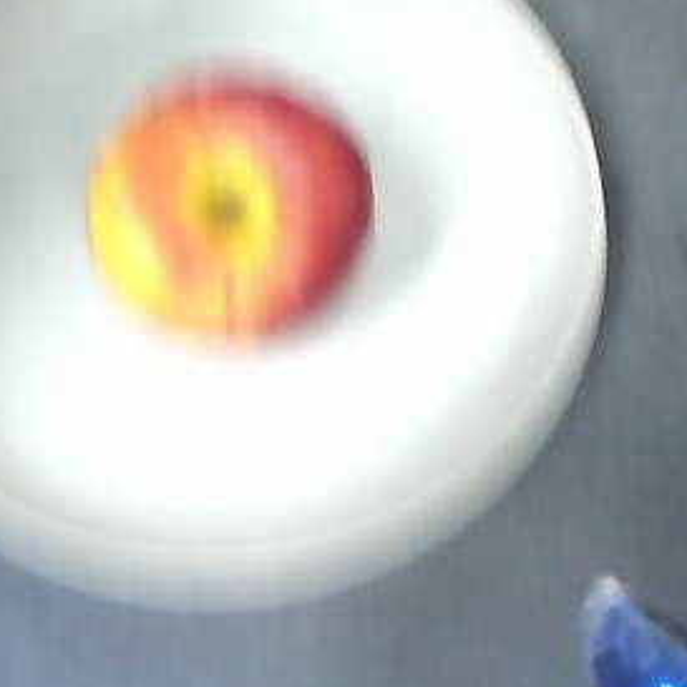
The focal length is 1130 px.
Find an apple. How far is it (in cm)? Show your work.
Pixel: (227, 195)
Edges: (107, 146), (348, 266)
Apparent span = √((348 − 107)² + (266 − 146)²) = 269 px
Real span ≈ 6.2 cm
Distance = focal length × real span ÷ apparent span = 1130 × 6.2 ÷ 269 = 26.0 cm
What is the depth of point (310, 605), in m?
0.301
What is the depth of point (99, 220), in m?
0.260
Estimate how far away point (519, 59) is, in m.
0.300
